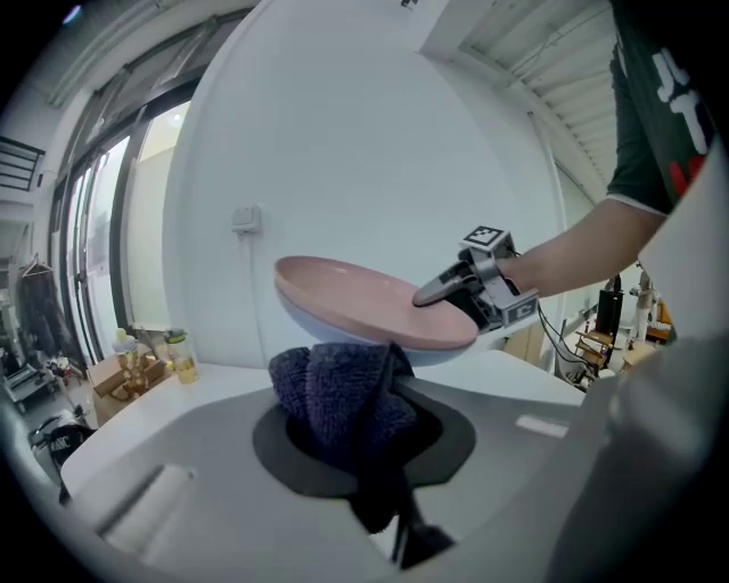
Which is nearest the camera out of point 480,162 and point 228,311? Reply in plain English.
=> I'd say point 228,311.
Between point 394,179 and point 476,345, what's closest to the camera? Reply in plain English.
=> Point 394,179 is closest.
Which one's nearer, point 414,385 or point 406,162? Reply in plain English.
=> Point 414,385 is closest.
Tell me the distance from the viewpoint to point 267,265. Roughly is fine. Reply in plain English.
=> It's about 53 centimeters away.
